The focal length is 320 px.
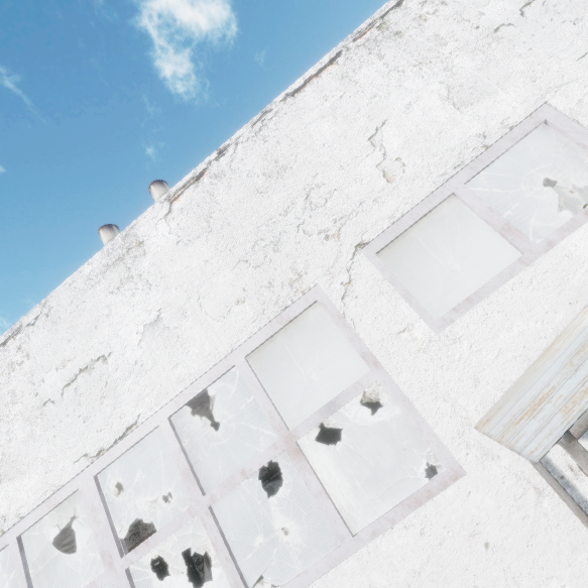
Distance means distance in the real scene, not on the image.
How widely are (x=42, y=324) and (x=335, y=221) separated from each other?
4.88 meters

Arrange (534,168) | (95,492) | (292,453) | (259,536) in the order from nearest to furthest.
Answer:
(292,453), (95,492), (534,168), (259,536)

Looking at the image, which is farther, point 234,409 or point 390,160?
point 234,409

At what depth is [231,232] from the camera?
4.59m

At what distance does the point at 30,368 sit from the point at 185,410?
599 centimetres

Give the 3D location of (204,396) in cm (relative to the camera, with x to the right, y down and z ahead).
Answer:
(-289, 333, 1045)

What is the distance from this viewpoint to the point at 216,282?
4.44 meters

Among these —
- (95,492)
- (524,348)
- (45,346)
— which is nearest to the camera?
(524,348)

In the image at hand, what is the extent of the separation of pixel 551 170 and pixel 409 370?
5.89 meters

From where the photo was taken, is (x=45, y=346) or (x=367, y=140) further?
(x=45, y=346)

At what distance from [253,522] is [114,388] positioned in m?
7.67

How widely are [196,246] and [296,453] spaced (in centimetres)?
307

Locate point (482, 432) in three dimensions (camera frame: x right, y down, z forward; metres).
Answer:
(1.61, 1.18, 2.67)

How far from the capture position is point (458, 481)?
9.74ft

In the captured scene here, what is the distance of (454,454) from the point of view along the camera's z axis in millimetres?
3038

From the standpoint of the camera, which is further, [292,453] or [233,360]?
[233,360]

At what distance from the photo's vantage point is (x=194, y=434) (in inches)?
523

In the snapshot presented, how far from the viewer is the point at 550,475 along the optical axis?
8.75 ft

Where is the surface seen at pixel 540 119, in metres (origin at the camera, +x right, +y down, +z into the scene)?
(2.84, -2.01, 3.68)

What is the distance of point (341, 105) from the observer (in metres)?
4.58

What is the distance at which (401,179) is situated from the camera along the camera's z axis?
3.99 meters

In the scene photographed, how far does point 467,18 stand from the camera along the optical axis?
14.1 ft

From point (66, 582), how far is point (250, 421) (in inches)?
522
